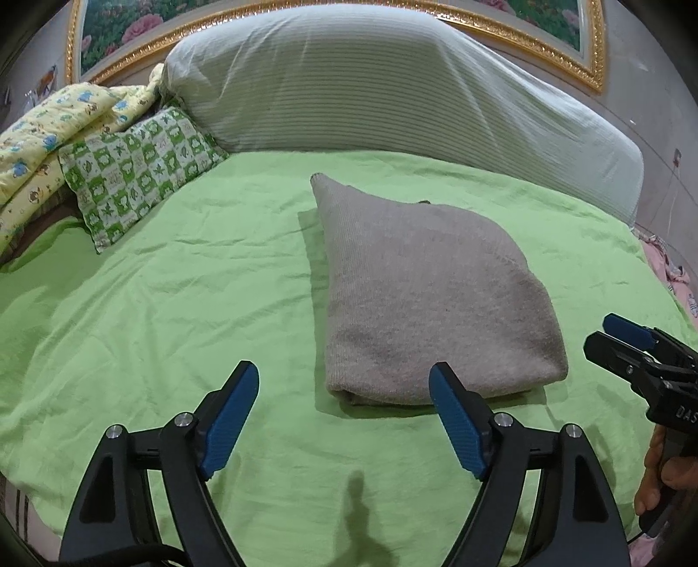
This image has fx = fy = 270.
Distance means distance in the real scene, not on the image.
**Question:** How far from the spot at pixel (x=265, y=255) is the spot at pixel (x=198, y=237)? Round it.
**Answer:** 0.11 m

**Question:** The spot at pixel (x=353, y=379) is how far from the camera? Round it.
**Answer:** 0.18 m

**Question:** The spot at pixel (x=353, y=379) and the spot at pixel (x=369, y=460): distance? Round it.
**Answer:** 0.06 m

**Question:** i need the depth for the spot at pixel (x=425, y=187)
Round it.
**Answer:** 0.43 m

**Question:** Tell me which of the spot at pixel (x=369, y=460) and the spot at pixel (x=198, y=237) sits nearer to the lens.
**Answer:** the spot at pixel (x=369, y=460)

